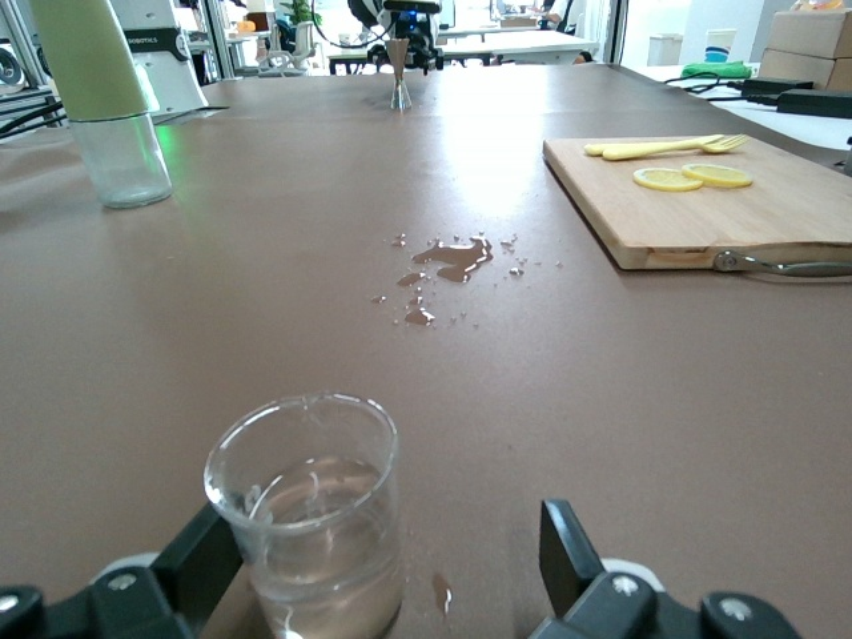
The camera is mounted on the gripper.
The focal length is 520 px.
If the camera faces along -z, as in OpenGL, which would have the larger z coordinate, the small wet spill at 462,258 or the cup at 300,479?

the cup

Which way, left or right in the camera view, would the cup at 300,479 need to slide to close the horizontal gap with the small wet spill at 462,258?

right

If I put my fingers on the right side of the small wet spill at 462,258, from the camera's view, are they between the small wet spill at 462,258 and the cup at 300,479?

no

